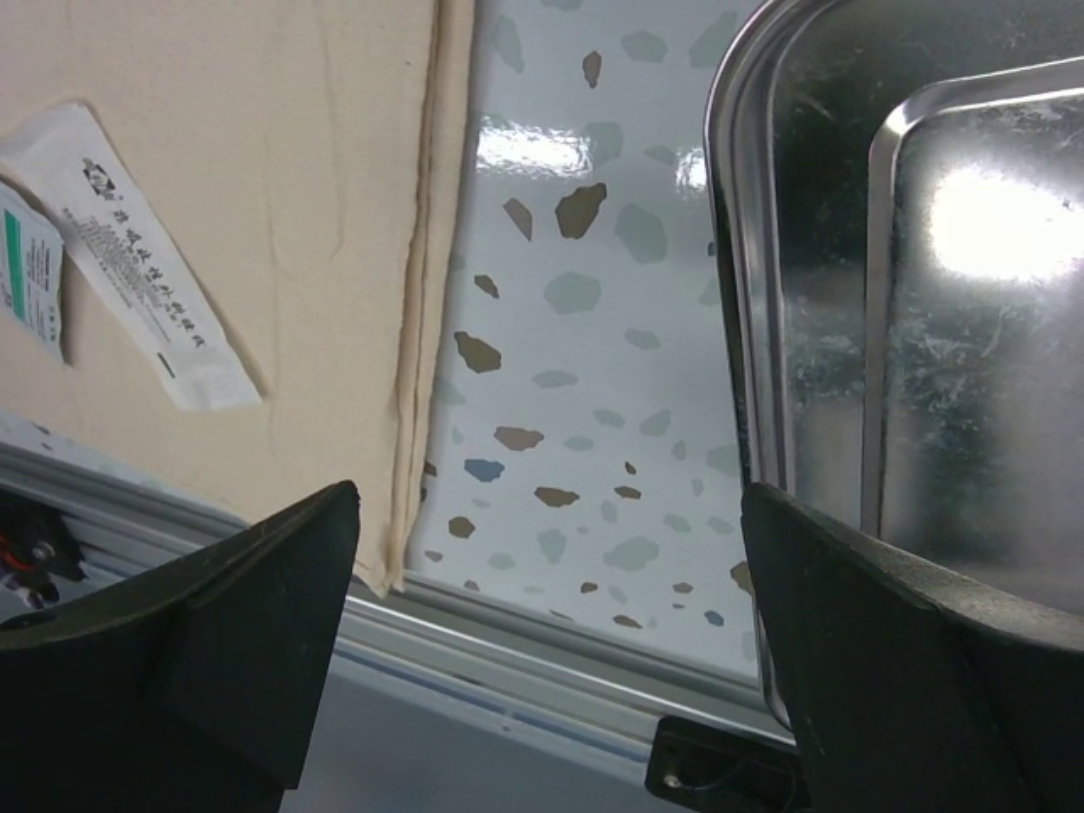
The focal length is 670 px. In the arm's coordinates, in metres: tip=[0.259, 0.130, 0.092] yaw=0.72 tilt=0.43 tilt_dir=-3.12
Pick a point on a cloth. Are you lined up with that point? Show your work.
Cloth: at (288, 131)
Going straight down, the gripper lands at: (639, 331)
Offset right in the picture ≈ -0.116 m
Offset up in the picture ≈ 0.055 m
Picture right, in the arm's axes = (cos(yaw), sin(yaw)) = (cos(0.72), sin(0.72)) = (0.752, 0.659)
Picture up, in the arm's axes = (-sin(yaw), cos(yaw)) = (-0.659, 0.752)
Move = offset right * picture right + offset up * picture up = -0.116 * (0.752, 0.659) + 0.055 * (-0.659, 0.752) = (-0.123, -0.035) m
Target = tip + move = (0.259, 0.130) + (-0.123, -0.035) = (0.136, 0.095) m
Length of the move = sqrt((-0.123)^2 + (-0.035)^2) = 0.128 m
Lined up (within 0.02 m)? 0.128 >= 0.02, so no
